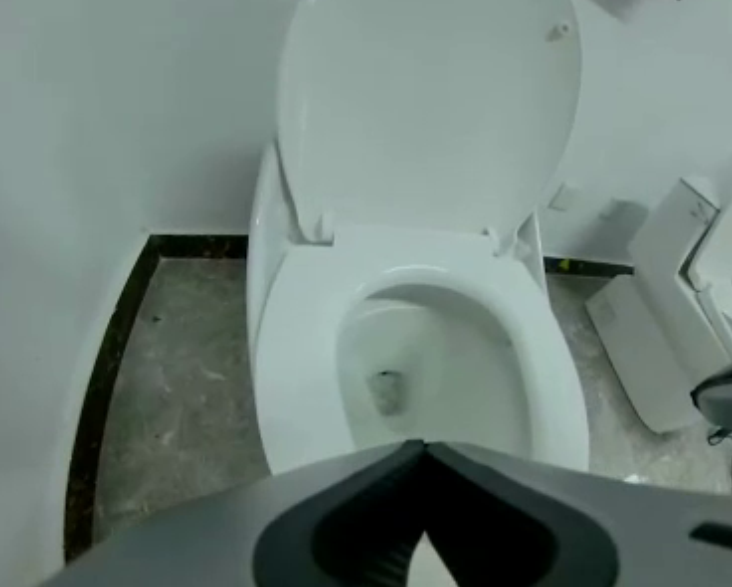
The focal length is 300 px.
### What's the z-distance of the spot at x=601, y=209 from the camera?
0.835 m.

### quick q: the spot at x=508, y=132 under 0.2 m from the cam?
No.

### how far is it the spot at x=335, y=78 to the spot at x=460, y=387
0.462 m.

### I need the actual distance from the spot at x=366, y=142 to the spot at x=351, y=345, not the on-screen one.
0.286 m.

